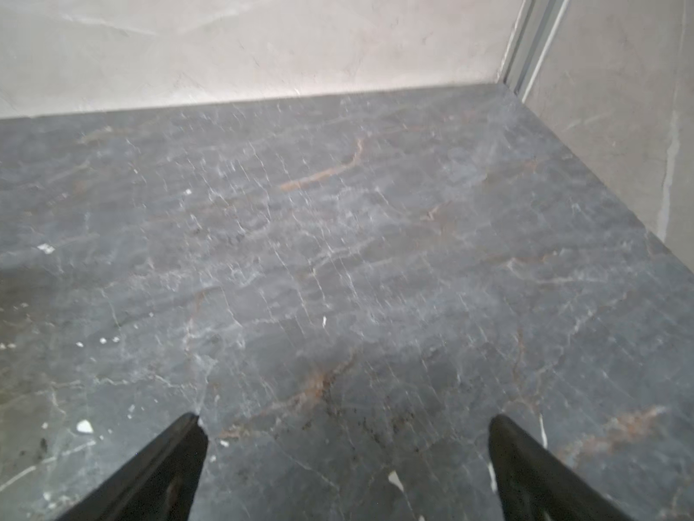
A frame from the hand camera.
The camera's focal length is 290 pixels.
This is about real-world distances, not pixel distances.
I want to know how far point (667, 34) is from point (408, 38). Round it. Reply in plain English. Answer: Somewhere around 25 centimetres.
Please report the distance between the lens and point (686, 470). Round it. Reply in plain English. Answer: 14 centimetres from the camera.
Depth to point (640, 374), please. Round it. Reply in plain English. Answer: Around 16 centimetres.
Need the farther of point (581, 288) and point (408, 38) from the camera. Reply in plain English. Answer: The more distant is point (408, 38).
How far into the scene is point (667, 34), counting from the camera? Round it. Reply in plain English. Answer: Depth: 25 centimetres.
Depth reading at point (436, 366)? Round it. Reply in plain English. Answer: About 17 centimetres.
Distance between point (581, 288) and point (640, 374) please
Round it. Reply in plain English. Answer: Straight line: 6 centimetres.
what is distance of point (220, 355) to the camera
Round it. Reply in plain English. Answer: About 18 centimetres from the camera.
